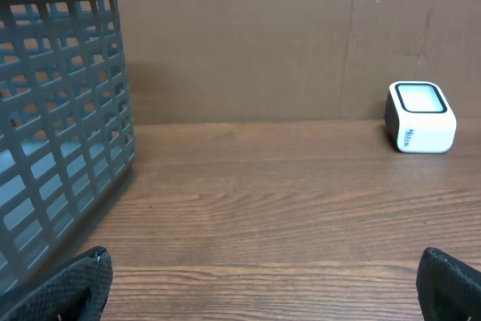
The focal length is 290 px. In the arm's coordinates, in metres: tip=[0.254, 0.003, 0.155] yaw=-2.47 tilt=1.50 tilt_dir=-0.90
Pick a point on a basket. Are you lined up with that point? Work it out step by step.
Basket: at (54, 135)
Spot straight below the gripper: below the picture
Offset right in the picture ≈ -0.182 m
Offset up in the picture ≈ 0.166 m
Picture right, in the arm's axes = (cos(yaw), sin(yaw)) = (cos(-2.47), sin(-2.47)) = (-0.783, -0.622)
Picture up, in the arm's axes = (-sin(yaw), cos(yaw)) = (0.622, -0.783)
Move = offset right × picture right + offset up × picture up = -0.182 × (-0.783, -0.622) + 0.166 × (0.622, -0.783) = (0.246, -0.017) m
New position = tip + move = (0.254, 0.003) + (0.246, -0.017) = (0.500, -0.014) m
Distance to move = √(0.246² + (-0.017)²) = 0.247 m
Lined up (within 0.02 m)? 0.247 ≥ 0.02, so no
